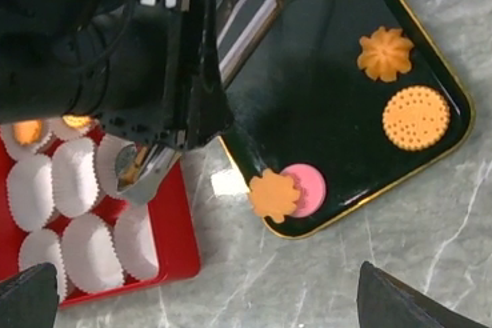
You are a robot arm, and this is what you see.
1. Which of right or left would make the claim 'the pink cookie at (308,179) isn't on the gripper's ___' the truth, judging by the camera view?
Left.
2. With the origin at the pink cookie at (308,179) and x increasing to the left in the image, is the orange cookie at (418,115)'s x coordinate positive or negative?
Negative.
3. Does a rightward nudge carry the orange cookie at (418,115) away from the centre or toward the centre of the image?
Away from the centre.
